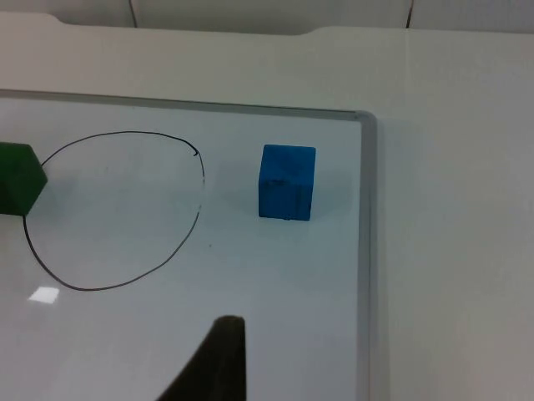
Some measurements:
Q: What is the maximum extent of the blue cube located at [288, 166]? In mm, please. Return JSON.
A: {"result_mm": 68}
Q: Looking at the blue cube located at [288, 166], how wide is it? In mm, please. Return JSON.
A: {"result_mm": 48}
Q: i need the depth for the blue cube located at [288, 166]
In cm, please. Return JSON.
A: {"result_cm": 45.6}
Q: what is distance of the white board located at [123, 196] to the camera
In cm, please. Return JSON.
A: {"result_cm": 50.7}
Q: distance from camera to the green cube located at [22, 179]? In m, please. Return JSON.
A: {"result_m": 0.477}
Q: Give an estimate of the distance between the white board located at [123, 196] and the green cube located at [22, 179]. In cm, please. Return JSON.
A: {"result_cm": 9.0}
